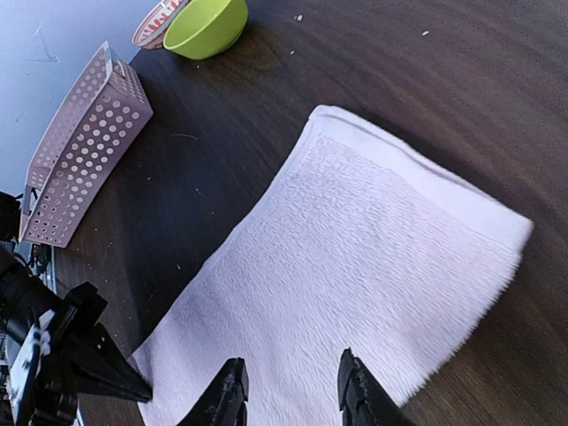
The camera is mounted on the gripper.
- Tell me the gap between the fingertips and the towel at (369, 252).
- 9.2 cm.
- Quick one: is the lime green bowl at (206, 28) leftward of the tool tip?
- Yes.
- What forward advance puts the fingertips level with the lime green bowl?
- 25.1 cm.
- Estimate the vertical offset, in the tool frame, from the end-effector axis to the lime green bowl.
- Up 15.3 cm.
